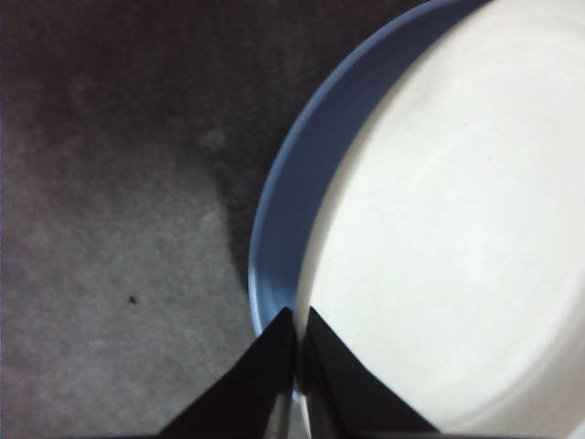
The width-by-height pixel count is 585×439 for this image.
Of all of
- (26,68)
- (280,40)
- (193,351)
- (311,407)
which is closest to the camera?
(311,407)

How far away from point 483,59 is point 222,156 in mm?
93

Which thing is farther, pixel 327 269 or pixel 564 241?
pixel 564 241

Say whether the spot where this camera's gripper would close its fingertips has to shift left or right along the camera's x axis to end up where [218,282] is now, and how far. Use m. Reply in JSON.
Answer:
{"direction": "left", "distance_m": 0.035}

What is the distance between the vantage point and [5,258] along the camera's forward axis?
13.9 cm

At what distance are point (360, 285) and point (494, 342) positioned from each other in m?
0.101

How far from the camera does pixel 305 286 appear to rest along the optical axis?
9.9cm

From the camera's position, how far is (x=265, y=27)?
147mm

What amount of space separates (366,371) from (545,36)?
11.8 centimetres

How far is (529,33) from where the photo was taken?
5.01 inches

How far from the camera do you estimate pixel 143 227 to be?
15.4cm

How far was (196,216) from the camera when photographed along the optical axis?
0.160m

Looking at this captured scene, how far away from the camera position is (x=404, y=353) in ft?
0.537

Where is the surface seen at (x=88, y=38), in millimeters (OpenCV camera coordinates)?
(-65, -56, 129)

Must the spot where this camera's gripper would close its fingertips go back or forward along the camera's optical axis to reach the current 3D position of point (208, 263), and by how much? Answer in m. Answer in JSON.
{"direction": "forward", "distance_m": 0.046}

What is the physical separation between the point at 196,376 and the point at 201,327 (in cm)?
2.4

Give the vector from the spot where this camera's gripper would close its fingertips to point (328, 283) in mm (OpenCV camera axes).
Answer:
(8, -10, 5)

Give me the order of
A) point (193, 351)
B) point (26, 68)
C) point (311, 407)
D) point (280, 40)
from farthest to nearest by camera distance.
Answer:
point (193, 351), point (280, 40), point (26, 68), point (311, 407)

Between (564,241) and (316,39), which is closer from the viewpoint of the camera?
(316,39)

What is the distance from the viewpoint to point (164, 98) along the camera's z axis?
142 millimetres

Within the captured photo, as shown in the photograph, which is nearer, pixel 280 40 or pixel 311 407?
pixel 311 407

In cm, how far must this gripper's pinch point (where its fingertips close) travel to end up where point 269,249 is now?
3.9

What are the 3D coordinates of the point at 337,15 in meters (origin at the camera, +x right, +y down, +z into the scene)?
(0.014, -0.076, 0.154)

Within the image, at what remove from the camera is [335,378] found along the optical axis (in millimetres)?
83

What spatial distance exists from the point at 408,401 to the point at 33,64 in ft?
0.599

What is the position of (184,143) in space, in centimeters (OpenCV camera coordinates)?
(-4.1, -2.8, 14.9)
